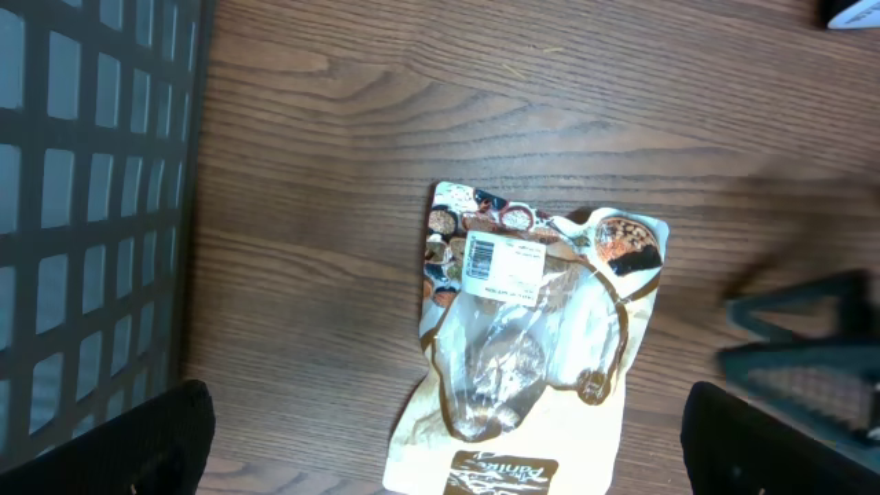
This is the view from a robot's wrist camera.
[request] Along the gripper's pointing direction, how far is the fingertip plane from the bag at pixel 542,281?
[reply] 7.0 inches
[request] The white barcode label at pixel 502,274 is to the right of the end effector, true?
[reply] yes
[request] Is the closest approach of the TCP's axis to the bag at pixel 542,281 within 2 inches?
[reply] no
